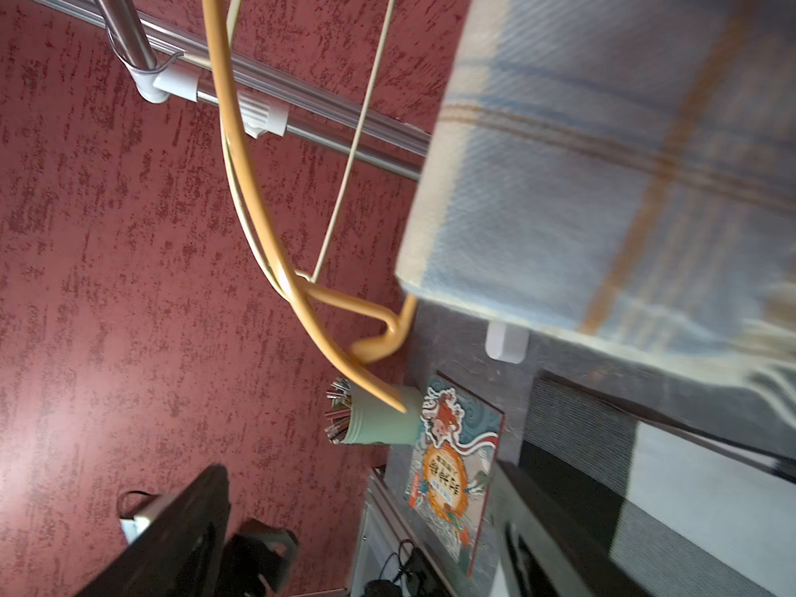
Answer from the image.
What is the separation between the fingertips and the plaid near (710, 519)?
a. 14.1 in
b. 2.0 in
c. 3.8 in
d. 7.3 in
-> a
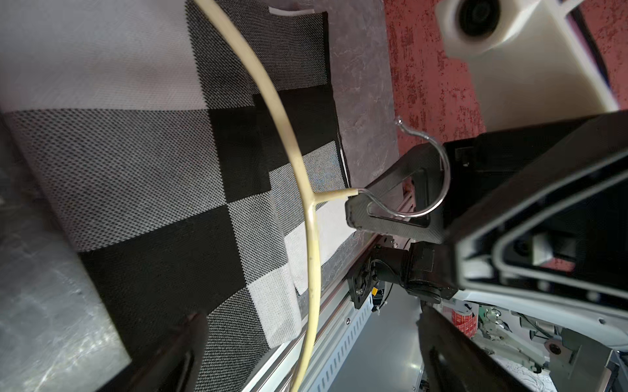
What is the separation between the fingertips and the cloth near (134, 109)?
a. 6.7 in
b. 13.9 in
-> a
